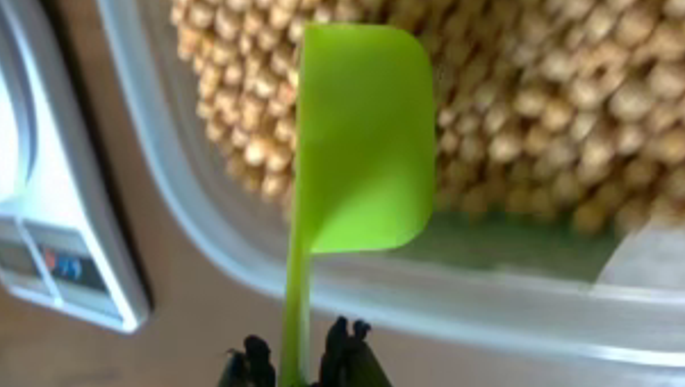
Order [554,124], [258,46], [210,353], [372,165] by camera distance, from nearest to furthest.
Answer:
1. [372,165]
2. [554,124]
3. [258,46]
4. [210,353]

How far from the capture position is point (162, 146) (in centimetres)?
18.7

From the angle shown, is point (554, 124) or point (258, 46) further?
point (258, 46)

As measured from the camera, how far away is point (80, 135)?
338 millimetres

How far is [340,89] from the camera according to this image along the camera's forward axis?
4.87 inches

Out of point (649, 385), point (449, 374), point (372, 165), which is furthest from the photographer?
point (449, 374)

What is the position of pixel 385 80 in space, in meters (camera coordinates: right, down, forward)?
(0.007, -0.019, 0.126)

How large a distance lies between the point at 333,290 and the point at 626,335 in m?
0.065

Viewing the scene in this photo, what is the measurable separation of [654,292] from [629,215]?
0.068ft

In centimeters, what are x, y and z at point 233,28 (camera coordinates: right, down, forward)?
(-2.6, -3.9, 17.3)

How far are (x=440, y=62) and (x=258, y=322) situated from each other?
0.638ft

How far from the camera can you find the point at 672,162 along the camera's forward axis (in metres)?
0.138

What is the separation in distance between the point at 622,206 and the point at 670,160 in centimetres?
1.3

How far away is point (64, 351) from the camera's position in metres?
0.478

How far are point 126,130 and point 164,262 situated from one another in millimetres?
67

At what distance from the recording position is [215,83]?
0.184 m

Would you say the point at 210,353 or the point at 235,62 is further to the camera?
the point at 210,353

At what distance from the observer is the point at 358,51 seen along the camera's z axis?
12.6 cm

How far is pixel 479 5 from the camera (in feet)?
0.475

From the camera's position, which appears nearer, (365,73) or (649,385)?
(365,73)

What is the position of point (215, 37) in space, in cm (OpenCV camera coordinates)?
(-3.2, -3.8, 17.8)

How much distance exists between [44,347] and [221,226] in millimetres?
373

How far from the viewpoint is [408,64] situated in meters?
0.128
